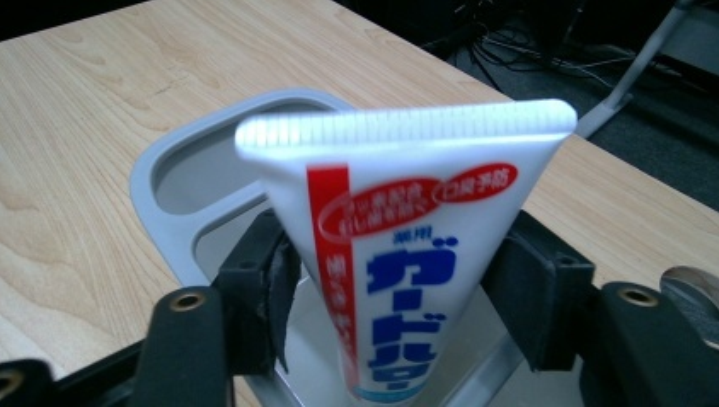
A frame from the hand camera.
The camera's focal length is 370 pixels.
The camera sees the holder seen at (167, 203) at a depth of 109 millimeters.
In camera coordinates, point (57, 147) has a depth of 264 millimeters.
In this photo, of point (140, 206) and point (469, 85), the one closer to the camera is point (140, 206).
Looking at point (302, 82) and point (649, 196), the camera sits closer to point (649, 196).
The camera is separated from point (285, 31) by 378 millimeters.
